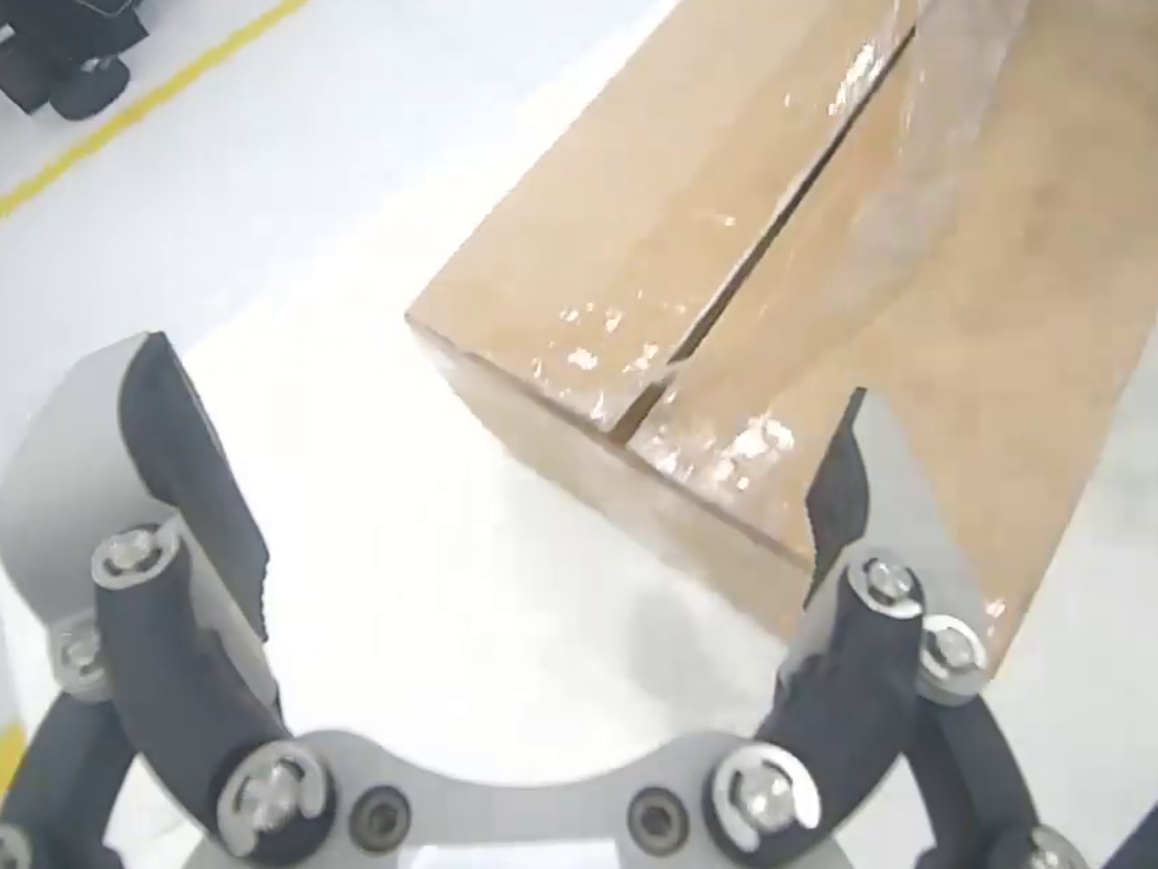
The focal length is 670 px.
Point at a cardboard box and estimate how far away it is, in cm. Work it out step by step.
Location: (916, 163)
Edges: (560, 139), (1129, 373)
Span in the image = √((1129 − 560)² + (373 − 139)²) = 615 px
Physical span ≈ 22.7 cm
Depth = focal length × physical span / span in the image = 670 × 22.7 / 615 = 24.7 cm
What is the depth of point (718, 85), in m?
0.293
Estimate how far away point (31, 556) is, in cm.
8.1
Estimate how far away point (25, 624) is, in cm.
44.3
